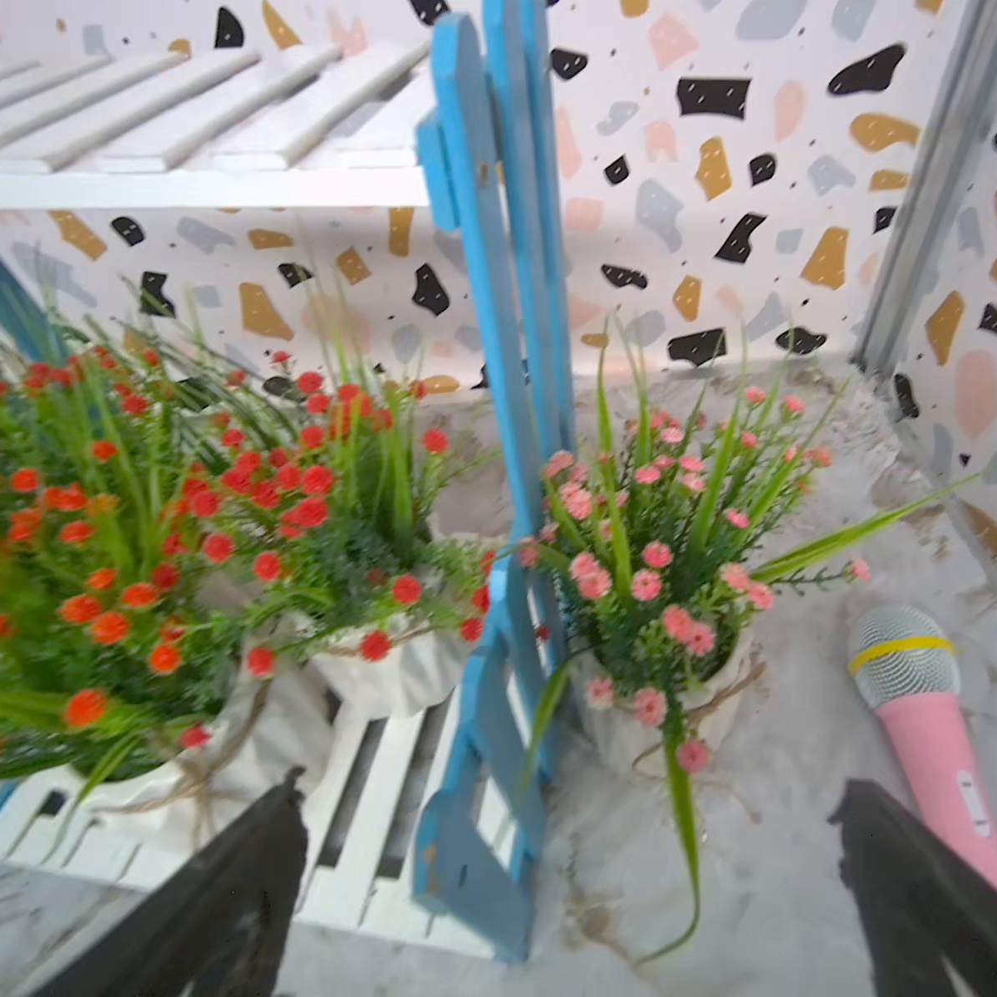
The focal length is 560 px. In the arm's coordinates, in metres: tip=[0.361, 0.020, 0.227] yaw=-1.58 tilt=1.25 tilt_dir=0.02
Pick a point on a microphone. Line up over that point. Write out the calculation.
Microphone: at (928, 742)
Spot straight below the gripper: (618, 981)
Gap right in the image ≈ 0.153 m
Gap up in the image ≈ 0.080 m
Image right, in the arm's axes = (cos(yaw), sin(yaw)) = (cos(-1.58), sin(-1.58)) = (-0.009, -1.000)
Image up, in the arm's axes = (-sin(yaw), cos(yaw)) = (1.000, -0.009)
Move = gap right * image right + gap up * image up = 0.153 * (-0.009, -1.000) + 0.080 * (1.000, -0.009) = (0.079, -0.154) m
Goal = tip + move = (0.361, 0.020) + (0.079, -0.154) = (0.440, -0.134) m
Length of the move = sqrt(0.079^2 + (-0.154)^2) = 0.173 m
Already lined up (within 0.02 m)? 0.173 >= 0.02, so no
